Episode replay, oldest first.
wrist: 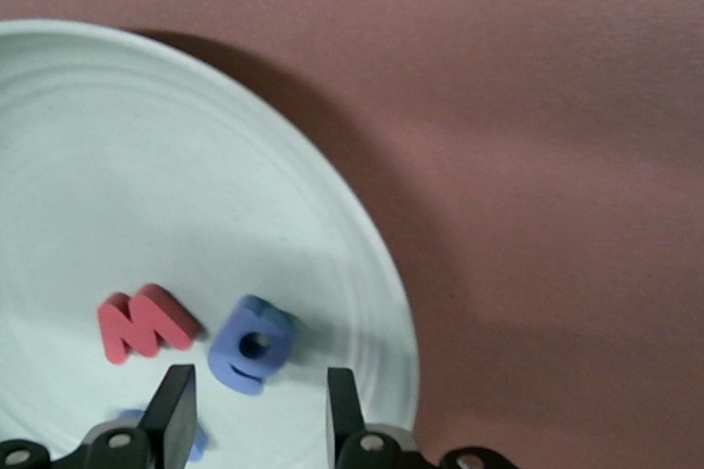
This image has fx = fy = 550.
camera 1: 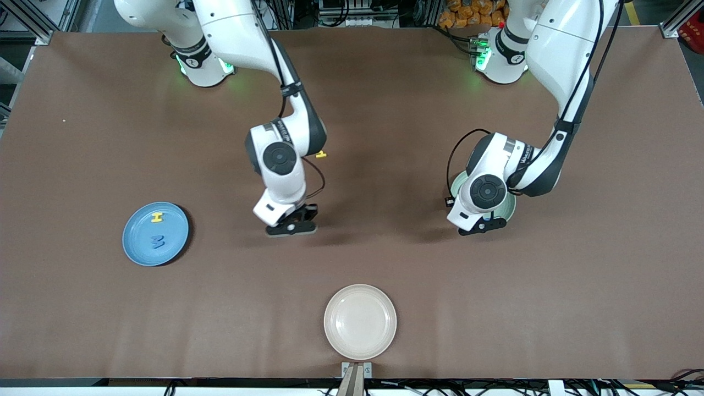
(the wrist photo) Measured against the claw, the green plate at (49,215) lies left.
